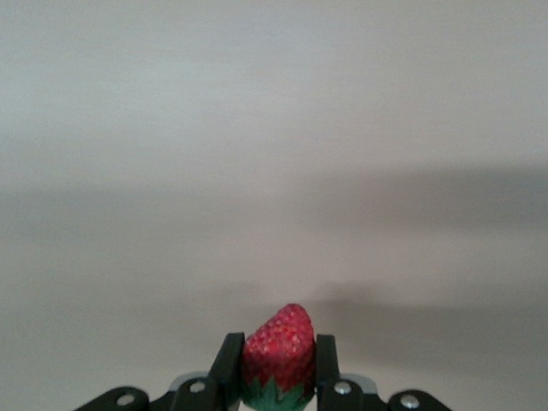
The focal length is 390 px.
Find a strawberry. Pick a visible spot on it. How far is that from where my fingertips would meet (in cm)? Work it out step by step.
Where the fingertips would meet: at (282, 357), depth ≈ 16.4 cm
Strawberry: at (277, 363), depth ≈ 13.2 cm
Ahead = object depth − fingertip depth = 13.2 − 16.4 = -3.2 cm
Right of the fingertips ≈ 0.1 cm
Down from the fingertips ≈ -1.0 cm
Distance = √(ahead² + right² + down²) = √((-3.2)² + 0.1² + (-1.0)²) = 3.4 cm
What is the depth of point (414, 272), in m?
0.198
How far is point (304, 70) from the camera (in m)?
0.185
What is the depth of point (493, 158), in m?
0.181
